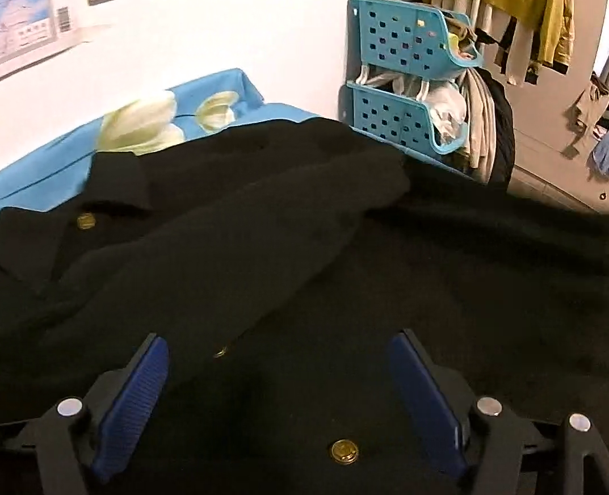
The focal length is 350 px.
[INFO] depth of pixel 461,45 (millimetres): 708
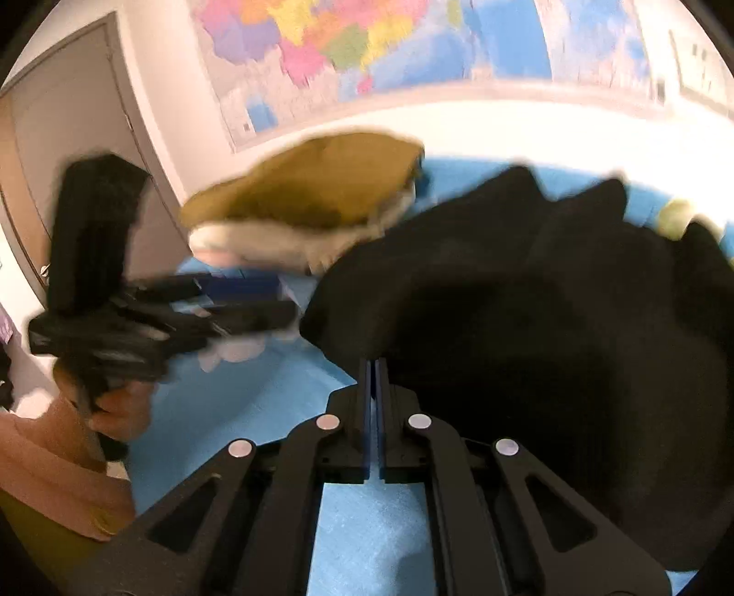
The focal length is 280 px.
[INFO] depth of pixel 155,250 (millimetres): 1070
